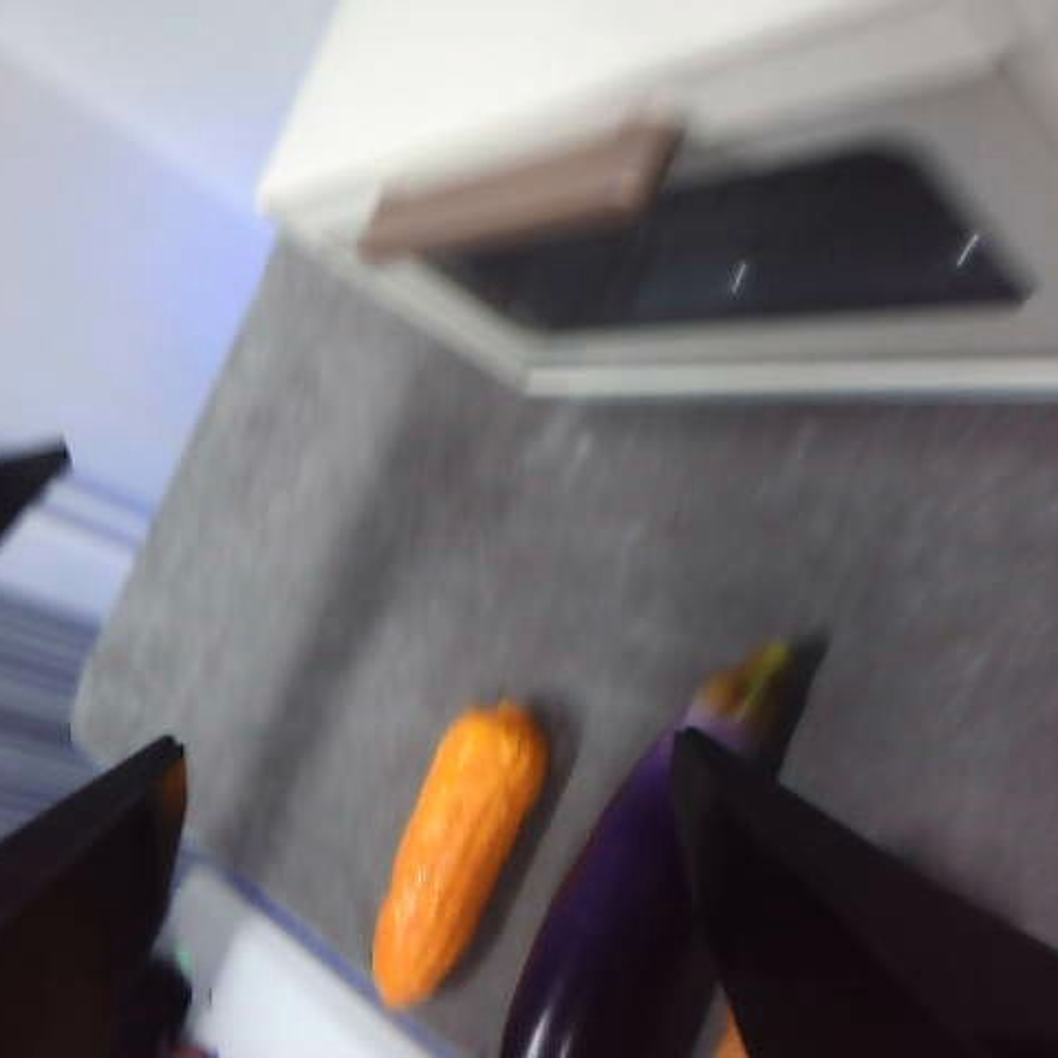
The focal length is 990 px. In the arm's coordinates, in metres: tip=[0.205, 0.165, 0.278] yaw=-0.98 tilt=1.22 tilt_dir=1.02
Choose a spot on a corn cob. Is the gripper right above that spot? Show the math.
Corn cob: pixel (459, 849)
Where the gripper would land: right of the image
Error right in the image: about -0.214 m
Error up in the image: about 0.097 m
Image right, in the arm's axes = (cos(yaw), sin(yaw)) = (cos(-0.98), sin(-0.98)) = (0.557, -0.830)
Image up, in the arm's axes = (-sin(yaw), cos(yaw)) = (0.830, 0.557)
Move = error right * image right + error up * image up = -0.214 * (0.557, -0.830) + 0.097 * (0.830, 0.557) = (-0.039, 0.232) m
New position = tip + move = (0.205, 0.165) + (-0.039, 0.232) = (0.166, 0.397) m
Length of the move = sqrt((-0.039)^2 + 0.232^2) = 0.235 m
Lined up (within 0.02 m)? 0.235 >= 0.02, so no
